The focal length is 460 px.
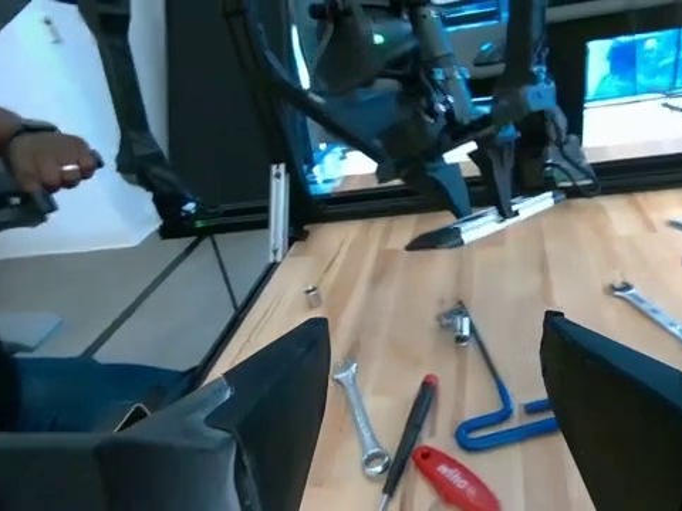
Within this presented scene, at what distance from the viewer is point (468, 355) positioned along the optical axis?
1.396 ft

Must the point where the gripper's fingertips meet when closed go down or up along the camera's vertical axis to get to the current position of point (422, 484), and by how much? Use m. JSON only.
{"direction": "down", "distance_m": 0.150}

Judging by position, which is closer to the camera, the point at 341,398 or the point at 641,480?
the point at 641,480

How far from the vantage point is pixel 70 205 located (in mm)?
2812

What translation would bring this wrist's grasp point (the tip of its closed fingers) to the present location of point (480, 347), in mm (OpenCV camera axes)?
(111, 69, 319)

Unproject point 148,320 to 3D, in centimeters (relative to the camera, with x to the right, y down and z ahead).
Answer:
(-84.1, 28.6, 213.6)

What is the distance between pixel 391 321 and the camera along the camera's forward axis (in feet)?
1.636

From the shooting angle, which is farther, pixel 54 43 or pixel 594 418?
pixel 54 43

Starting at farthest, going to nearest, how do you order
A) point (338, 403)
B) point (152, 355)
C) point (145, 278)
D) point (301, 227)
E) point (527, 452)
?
point (145, 278) > point (152, 355) > point (301, 227) > point (338, 403) > point (527, 452)

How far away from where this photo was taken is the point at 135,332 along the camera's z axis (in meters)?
2.070

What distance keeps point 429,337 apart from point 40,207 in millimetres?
429

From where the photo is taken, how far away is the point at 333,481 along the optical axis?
14.01 inches

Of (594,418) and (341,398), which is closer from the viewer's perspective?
(594,418)

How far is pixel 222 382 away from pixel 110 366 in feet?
2.868

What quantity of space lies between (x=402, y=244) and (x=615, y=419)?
0.563m

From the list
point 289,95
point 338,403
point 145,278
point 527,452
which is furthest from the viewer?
point 145,278

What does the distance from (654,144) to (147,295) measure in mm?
2200

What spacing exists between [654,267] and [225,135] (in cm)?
252.1

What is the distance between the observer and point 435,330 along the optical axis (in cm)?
46.8

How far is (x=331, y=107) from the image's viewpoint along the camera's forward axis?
65.7 centimetres

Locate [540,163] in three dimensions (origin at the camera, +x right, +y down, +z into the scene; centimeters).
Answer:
(27.8, -12.8, 61.2)

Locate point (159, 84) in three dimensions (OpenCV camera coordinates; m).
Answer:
(-1.009, -0.966, 2.715)

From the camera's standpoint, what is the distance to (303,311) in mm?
557

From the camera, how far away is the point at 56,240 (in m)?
2.998

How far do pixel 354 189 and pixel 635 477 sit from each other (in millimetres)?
736

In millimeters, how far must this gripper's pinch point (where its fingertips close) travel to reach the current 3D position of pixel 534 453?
281

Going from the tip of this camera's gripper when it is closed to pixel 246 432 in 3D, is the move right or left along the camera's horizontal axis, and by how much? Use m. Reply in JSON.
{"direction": "left", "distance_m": 0.035}
